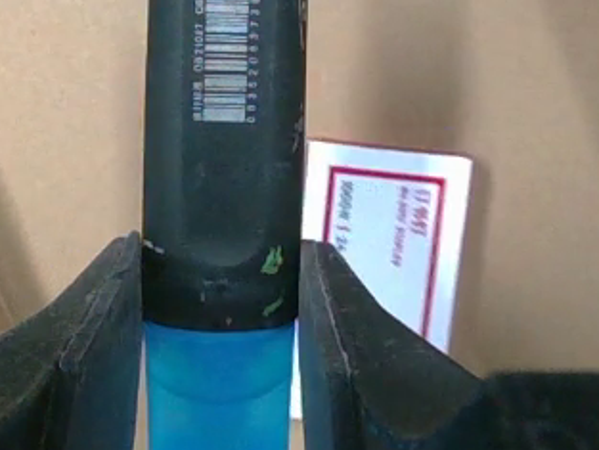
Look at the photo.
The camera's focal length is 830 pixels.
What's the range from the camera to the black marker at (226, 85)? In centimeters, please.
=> 12.8 cm.
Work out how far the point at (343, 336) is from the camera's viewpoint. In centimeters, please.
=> The camera is 9.7 cm from the point at (343, 336).
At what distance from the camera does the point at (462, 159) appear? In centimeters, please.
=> It's about 19.8 cm away.
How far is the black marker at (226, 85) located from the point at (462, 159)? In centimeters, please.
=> I'd say 8.6 cm.
